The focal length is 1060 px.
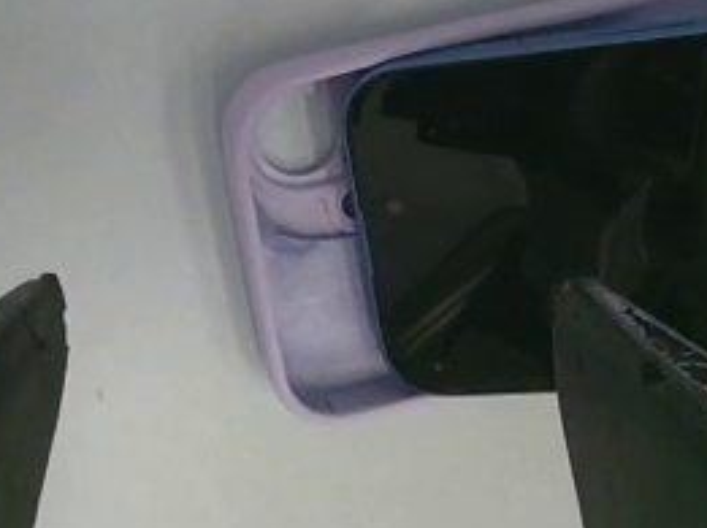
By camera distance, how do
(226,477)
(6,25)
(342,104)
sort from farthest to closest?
(226,477)
(342,104)
(6,25)

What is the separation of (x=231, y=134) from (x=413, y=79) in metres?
0.04

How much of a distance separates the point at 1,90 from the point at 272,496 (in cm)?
10.4

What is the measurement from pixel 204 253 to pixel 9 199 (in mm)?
39

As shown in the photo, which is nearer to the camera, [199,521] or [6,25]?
[6,25]

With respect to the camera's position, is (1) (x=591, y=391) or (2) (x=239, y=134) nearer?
(1) (x=591, y=391)

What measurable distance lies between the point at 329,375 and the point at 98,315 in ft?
0.16

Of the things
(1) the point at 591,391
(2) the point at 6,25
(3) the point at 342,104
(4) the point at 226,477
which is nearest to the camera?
(1) the point at 591,391

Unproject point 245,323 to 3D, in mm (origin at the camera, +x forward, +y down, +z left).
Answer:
(215, 12, 22)

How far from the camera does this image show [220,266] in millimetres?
209

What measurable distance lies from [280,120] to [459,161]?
35 millimetres

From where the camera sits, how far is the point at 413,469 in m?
0.24

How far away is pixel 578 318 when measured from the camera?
0.14 meters

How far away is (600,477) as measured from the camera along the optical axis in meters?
0.13

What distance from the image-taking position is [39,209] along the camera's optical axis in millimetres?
194

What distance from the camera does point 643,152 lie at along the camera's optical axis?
7.94 inches

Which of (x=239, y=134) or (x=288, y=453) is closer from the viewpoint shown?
(x=239, y=134)

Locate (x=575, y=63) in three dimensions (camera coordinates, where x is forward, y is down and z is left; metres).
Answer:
(0.196, -0.038, -0.041)

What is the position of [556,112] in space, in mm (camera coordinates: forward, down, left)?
(200, -29, -38)

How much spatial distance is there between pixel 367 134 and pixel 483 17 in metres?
0.03

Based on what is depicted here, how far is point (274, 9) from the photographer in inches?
7.62

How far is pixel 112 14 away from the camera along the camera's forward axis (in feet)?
0.61

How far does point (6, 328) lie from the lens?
0.12m
